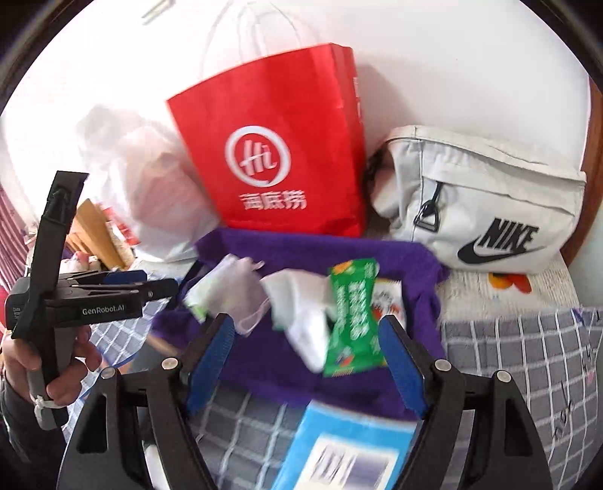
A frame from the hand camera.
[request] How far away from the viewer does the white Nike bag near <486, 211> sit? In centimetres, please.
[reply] 20.5 cm
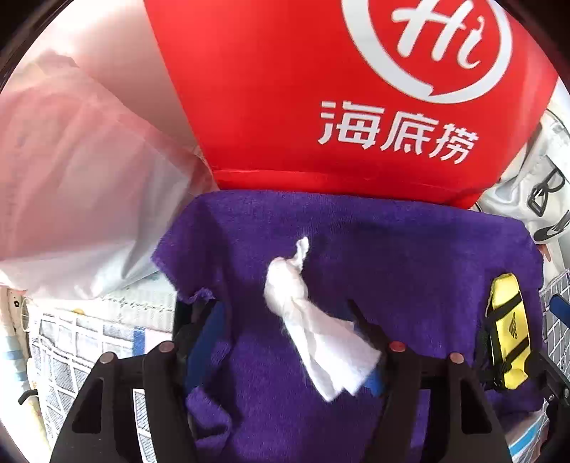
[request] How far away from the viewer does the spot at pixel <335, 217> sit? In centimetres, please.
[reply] 13.8 cm
